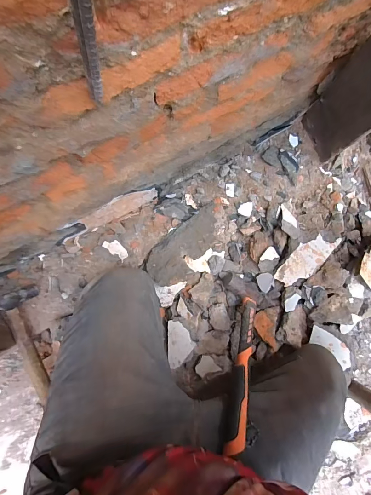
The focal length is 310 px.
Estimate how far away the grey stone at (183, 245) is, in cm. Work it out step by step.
Endpoints: (144, 269), (216, 203)
Actual span ≈ 21.3 cm
Span in pixels = √((216 - 144)² + (269 - 203)²) = 98 px
Distance from the camera = focal length · actual span / span in pixels = 310 · 21.3 / 98 = 67.4 cm
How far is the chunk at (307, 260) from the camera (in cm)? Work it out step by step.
Endpoints: (273, 277), (341, 238)
Actual span ≈ 17.9 cm
Span in pixels = √((341 - 273)² + (277 - 238)²) = 78 px
Distance from the camera = focal length · actual span / span in pixels = 310 · 17.9 / 78 = 71.1 cm
